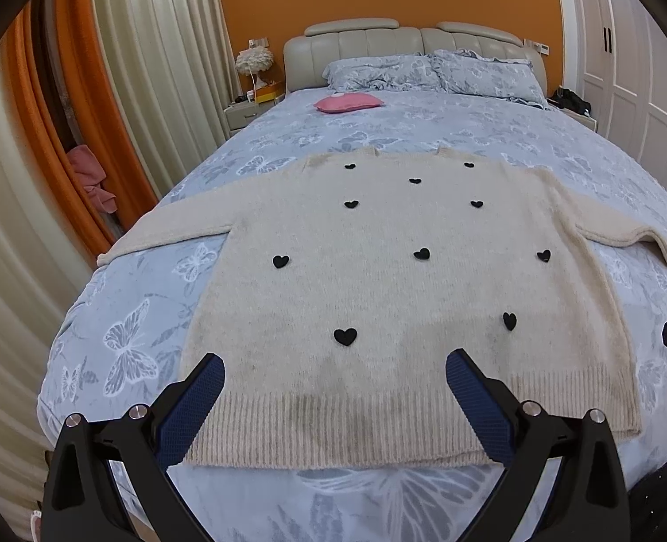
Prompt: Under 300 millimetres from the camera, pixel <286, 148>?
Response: no

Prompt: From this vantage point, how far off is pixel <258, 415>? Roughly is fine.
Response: 184 millimetres

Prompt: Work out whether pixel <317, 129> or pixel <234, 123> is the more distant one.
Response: pixel <234, 123>

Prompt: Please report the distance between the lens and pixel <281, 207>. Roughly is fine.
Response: 392 millimetres

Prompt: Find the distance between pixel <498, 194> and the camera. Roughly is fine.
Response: 357 millimetres

